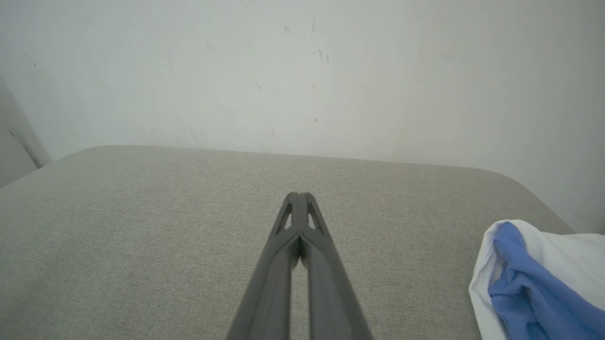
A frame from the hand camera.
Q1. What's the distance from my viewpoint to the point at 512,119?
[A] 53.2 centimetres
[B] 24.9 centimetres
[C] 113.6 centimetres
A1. [A]

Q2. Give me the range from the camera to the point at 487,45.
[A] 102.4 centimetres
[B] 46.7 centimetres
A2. [B]

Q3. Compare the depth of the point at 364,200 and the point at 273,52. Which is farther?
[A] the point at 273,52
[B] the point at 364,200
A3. [A]

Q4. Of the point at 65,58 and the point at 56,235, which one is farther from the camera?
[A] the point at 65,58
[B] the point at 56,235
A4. [A]

